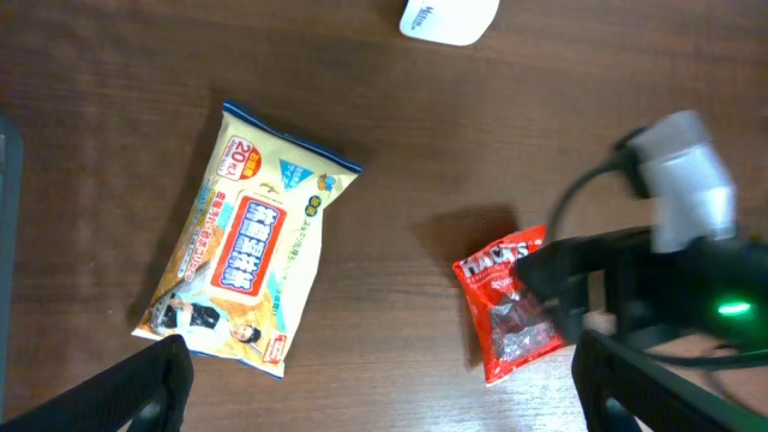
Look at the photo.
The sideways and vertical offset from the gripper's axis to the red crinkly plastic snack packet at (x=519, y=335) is 14 cm to the right and 21 cm down.
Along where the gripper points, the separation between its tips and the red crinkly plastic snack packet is 23 cm.
